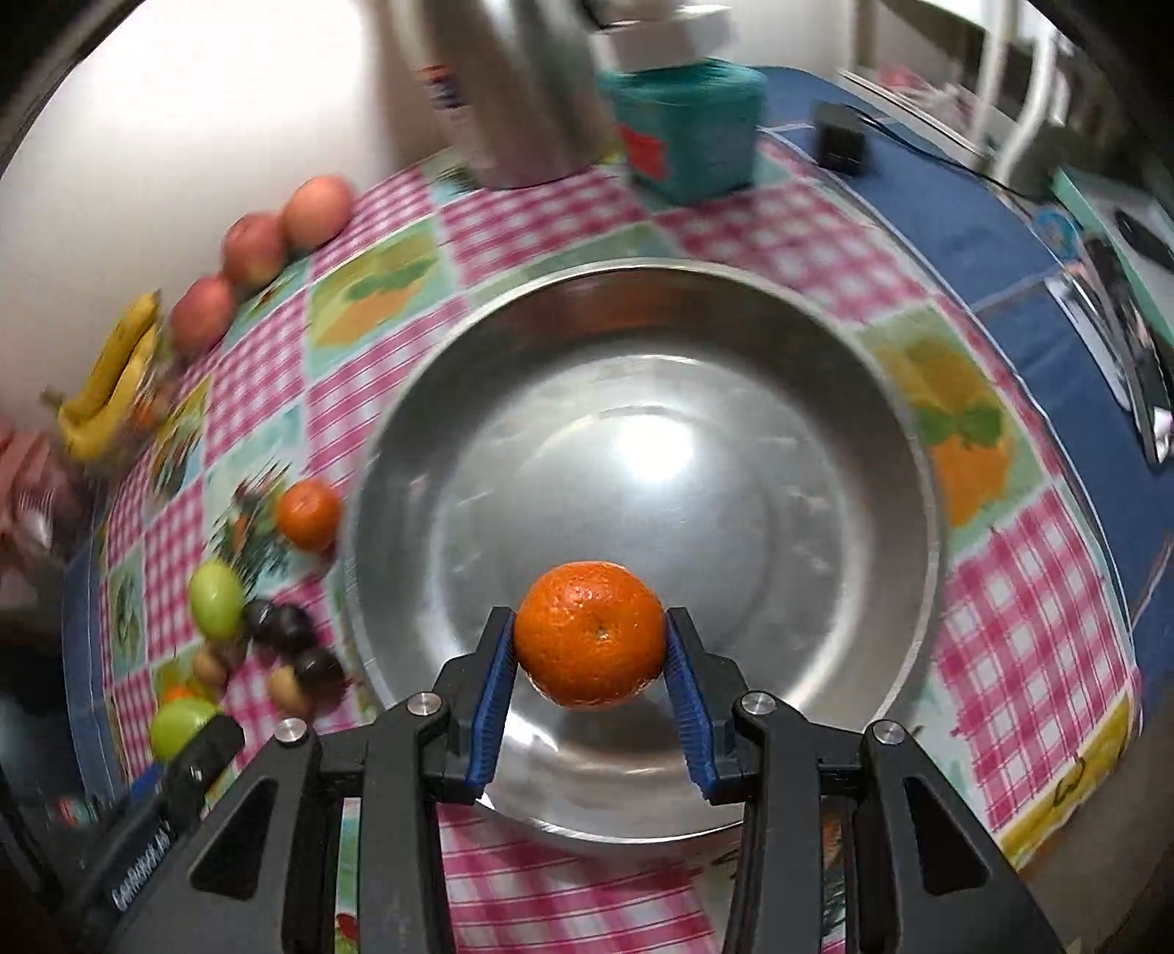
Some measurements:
Not the length, the width: how wide is the orange at (588, 627)?
(1) 5.9 centimeters (2) 3.6 centimeters (3) 2.3 centimeters
Answer: (2)
Using depth, how far is the green fruit at (213, 591) from the steel plate at (679, 422)?
(1) 2.9 centimeters (2) 6.0 centimeters (3) 25.8 centimeters (4) 12.5 centimeters
Answer: (3)
For this image, determine the depth of the steel plate.
(1) 2.2 centimeters (2) 9.2 centimeters (3) 18.7 centimeters (4) 4.5 centimeters
Answer: (3)
